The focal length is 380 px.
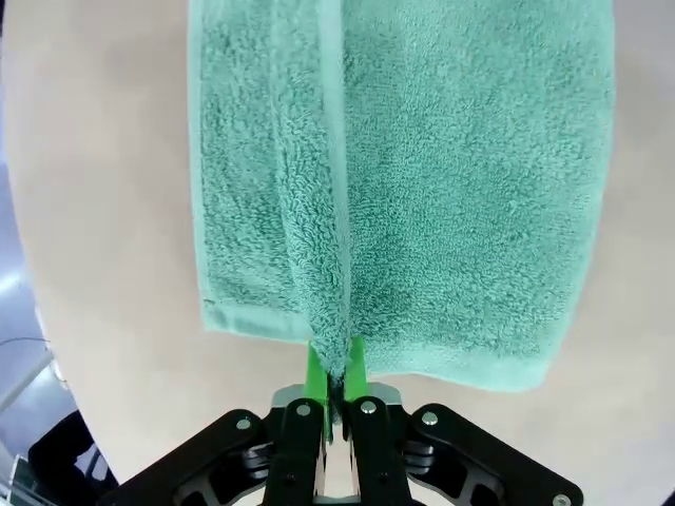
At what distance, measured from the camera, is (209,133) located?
148mm

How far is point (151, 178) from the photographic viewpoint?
0.165 m

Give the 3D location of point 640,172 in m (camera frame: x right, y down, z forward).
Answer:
(0.146, -0.042, 0.138)

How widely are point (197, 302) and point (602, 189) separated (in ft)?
0.668

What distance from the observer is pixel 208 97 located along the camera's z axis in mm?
143

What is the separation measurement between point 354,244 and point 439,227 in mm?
35

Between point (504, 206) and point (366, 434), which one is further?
point (504, 206)

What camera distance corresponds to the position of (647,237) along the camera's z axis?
15.0 cm

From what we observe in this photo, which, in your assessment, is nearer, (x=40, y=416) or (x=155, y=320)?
(x=155, y=320)

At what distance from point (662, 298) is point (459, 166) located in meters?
0.153

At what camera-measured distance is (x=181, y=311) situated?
0.192m

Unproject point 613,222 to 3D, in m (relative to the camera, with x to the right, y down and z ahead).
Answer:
(0.133, -0.018, 0.149)

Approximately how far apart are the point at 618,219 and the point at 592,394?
11.4cm

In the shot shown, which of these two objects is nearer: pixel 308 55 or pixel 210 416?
pixel 308 55

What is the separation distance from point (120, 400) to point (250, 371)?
0.117 m

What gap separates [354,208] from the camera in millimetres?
154

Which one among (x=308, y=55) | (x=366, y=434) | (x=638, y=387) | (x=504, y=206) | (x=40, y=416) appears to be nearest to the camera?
(x=366, y=434)

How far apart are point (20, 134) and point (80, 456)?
184.1cm

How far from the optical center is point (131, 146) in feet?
0.522

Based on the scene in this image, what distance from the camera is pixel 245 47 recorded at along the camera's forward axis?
0.131m

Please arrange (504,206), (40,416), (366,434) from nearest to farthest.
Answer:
(366,434) → (504,206) → (40,416)

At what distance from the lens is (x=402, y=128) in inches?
5.45

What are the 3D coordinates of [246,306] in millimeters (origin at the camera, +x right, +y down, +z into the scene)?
(-42, 22, 174)
